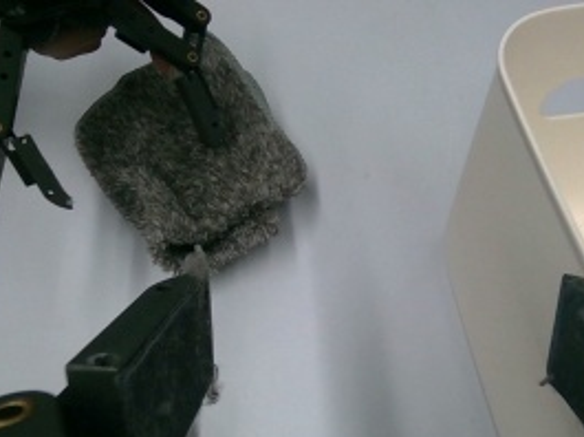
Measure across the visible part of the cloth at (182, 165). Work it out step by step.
Physical size ≈ 11.3 cm
Endpoints: (116, 206), (269, 114)
Size in pixels = √((269 − 116)² + (206 − 114)²) = 179 px
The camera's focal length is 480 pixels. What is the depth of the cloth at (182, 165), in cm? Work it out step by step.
Depth = focal length × physical size / size in pixels = 480 × 11.3 / 179 = 30.3 cm
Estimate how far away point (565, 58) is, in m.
0.211
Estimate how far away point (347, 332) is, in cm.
28.5
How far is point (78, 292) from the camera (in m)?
0.295
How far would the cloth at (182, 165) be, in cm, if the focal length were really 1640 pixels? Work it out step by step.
Depth = focal length × physical size / size in pixels = 1640 × 11.3 / 179 = 103.5 cm
